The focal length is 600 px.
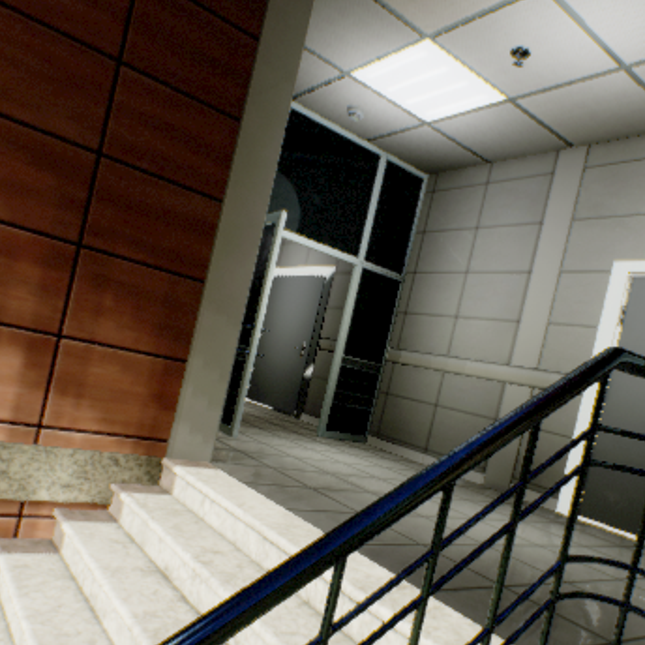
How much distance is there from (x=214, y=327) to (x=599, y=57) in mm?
3250

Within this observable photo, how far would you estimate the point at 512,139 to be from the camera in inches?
232

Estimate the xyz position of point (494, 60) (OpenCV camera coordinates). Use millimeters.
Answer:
(1302, -1936, 4707)

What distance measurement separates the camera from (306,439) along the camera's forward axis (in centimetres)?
615

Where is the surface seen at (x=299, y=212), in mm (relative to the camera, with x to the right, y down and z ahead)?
(-230, -1104, 6421)

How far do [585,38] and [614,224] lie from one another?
1666 millimetres

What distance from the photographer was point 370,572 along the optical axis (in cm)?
225

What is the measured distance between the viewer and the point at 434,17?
4389 millimetres

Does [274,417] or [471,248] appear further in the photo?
[274,417]

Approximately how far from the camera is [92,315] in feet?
11.2

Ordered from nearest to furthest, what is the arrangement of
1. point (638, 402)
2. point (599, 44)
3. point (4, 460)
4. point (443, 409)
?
point (4, 460) < point (599, 44) < point (638, 402) < point (443, 409)

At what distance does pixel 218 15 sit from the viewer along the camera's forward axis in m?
3.73

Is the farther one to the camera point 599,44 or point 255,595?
point 599,44

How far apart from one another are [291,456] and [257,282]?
157 cm

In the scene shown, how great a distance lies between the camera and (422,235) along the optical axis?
7198 mm

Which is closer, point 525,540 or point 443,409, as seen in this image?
point 525,540

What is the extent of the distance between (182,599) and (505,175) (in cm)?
537

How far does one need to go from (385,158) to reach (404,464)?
3432mm

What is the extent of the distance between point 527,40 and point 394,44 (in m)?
1.01

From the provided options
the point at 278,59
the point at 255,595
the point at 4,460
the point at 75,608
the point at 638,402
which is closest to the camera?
the point at 255,595

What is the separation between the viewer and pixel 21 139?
125 inches

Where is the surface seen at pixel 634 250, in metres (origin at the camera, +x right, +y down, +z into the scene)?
(2.62, -0.58, 5.01)

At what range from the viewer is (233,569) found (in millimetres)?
2466
